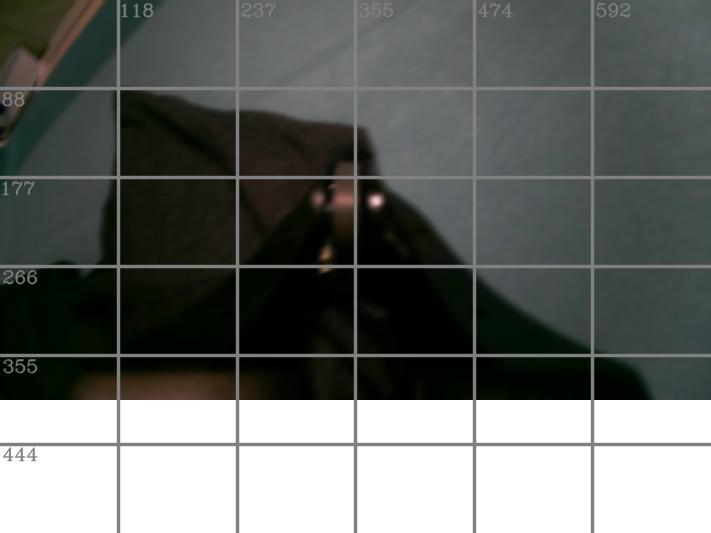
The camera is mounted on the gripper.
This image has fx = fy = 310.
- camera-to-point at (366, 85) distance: 7 inches
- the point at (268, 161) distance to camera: 7 inches
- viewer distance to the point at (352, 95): 8 inches
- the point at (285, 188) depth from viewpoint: 7 inches
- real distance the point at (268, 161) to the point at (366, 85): 3 inches
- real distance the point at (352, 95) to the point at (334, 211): 5 inches
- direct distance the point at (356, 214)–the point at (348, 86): 5 inches
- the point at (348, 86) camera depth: 8 inches
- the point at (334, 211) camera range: 4 inches
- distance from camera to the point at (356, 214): 4 inches
